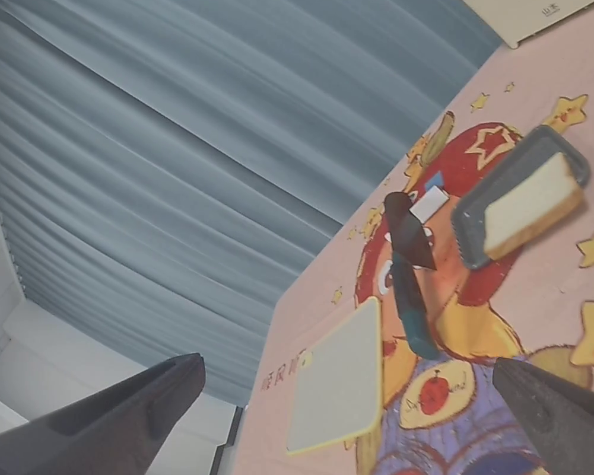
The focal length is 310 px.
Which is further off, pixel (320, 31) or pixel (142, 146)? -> Pixel (142, 146)
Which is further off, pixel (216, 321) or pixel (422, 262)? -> Pixel (216, 321)
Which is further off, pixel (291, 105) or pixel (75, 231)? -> Pixel (75, 231)
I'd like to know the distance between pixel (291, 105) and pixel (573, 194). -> 42.1 inches
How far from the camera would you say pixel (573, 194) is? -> 6.6 inches
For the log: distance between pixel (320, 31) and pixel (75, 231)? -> 77.5 inches
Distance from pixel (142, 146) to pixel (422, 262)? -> 54.0 inches
